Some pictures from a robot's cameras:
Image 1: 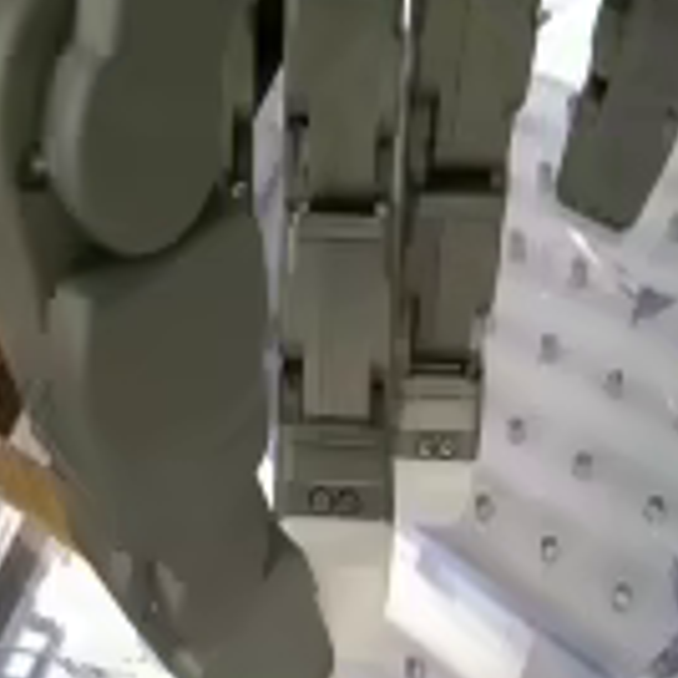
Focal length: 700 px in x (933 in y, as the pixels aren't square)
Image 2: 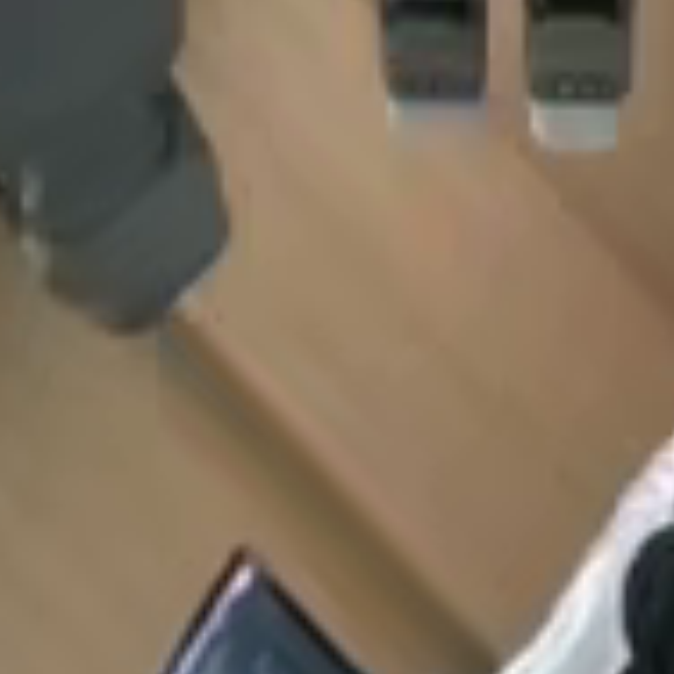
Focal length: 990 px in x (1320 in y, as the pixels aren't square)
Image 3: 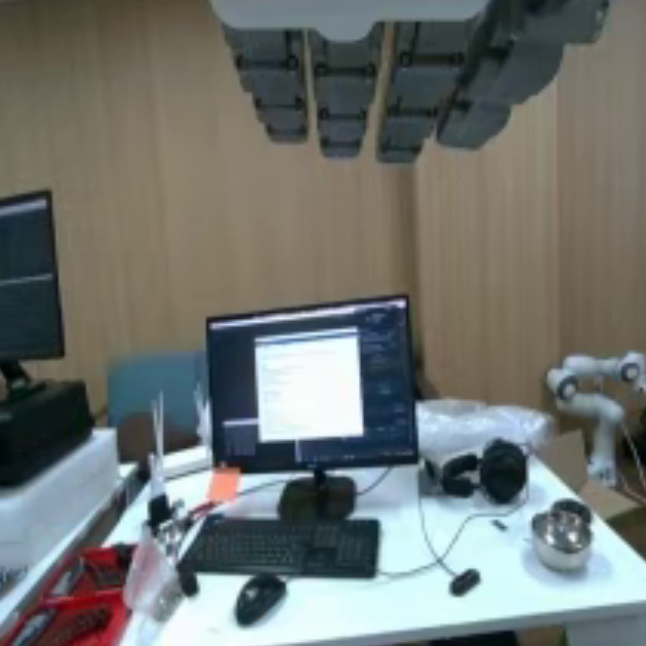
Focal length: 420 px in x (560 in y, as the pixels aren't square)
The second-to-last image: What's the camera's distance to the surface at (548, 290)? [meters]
about 2.63 m
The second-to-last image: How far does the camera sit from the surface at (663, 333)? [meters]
about 2.60 m
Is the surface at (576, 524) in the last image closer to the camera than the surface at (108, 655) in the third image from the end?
no
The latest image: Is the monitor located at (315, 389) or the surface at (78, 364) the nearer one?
the monitor located at (315, 389)
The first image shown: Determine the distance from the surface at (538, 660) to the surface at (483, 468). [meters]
about 0.05 m
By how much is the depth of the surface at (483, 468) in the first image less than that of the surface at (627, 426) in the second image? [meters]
2.29 m
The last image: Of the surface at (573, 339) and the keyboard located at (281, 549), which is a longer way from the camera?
the surface at (573, 339)
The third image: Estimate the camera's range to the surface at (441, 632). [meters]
about 0.74 m
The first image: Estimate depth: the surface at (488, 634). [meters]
about 0.23 m
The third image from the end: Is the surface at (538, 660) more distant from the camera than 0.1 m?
yes
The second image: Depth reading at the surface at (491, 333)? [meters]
about 2.61 m
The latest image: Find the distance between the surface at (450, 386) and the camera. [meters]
about 2.62 m
